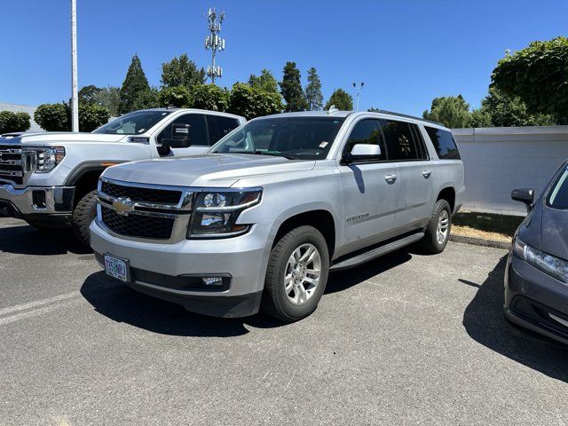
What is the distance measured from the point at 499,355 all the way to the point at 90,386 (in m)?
2.98

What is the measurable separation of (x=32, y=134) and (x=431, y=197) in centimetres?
534

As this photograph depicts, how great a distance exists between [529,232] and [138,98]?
259 feet

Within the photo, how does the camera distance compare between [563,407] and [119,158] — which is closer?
[563,407]

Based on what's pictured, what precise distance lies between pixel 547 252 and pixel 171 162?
310 centimetres

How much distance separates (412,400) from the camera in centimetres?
271

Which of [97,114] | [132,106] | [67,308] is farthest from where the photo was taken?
[132,106]

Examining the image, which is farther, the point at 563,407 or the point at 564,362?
the point at 564,362

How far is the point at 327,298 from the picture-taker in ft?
14.6

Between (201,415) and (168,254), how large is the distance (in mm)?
1149

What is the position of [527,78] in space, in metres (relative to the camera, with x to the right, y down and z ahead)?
(4.45, -2.45, 7.88)

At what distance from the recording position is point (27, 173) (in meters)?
5.25

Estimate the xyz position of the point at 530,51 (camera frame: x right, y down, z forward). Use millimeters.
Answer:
(4464, -2920, 7820)

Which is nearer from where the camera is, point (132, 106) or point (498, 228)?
point (498, 228)

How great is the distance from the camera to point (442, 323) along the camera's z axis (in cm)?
394

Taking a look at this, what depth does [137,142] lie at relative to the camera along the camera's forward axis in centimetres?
618

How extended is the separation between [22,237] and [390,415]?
6269 millimetres

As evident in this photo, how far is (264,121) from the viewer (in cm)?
512

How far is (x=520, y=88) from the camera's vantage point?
808 centimetres

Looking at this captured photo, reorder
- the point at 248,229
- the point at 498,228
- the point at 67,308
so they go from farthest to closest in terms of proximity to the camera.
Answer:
the point at 498,228 → the point at 67,308 → the point at 248,229

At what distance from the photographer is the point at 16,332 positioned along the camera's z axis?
3.48 metres

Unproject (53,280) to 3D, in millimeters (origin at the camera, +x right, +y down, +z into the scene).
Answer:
(-2546, 741, 4770)

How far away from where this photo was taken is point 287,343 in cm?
344
